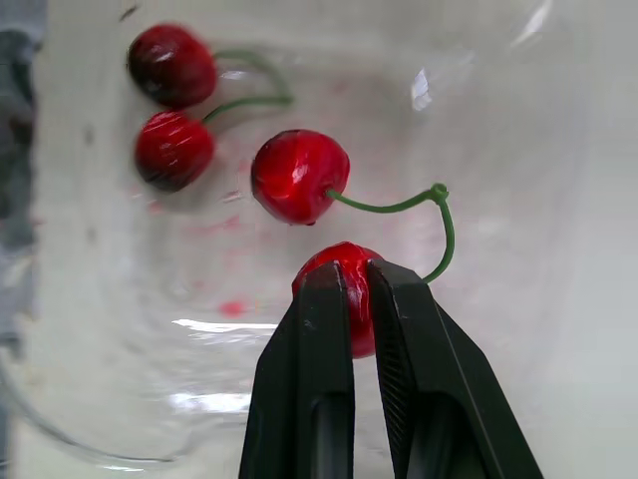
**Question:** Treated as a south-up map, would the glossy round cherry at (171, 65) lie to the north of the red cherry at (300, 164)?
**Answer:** no

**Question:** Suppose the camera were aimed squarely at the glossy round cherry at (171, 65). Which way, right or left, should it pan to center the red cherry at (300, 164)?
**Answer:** right

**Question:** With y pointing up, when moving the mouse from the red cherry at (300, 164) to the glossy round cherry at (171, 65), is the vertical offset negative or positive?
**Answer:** positive

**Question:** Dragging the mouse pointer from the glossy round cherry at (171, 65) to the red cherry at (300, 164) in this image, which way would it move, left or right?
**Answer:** right

